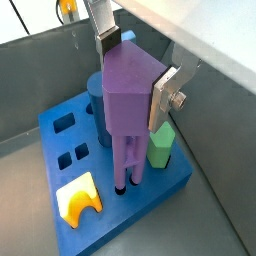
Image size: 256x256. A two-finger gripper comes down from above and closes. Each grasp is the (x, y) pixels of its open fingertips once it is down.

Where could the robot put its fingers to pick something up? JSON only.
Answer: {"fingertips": [[54, 215], [107, 187]]}

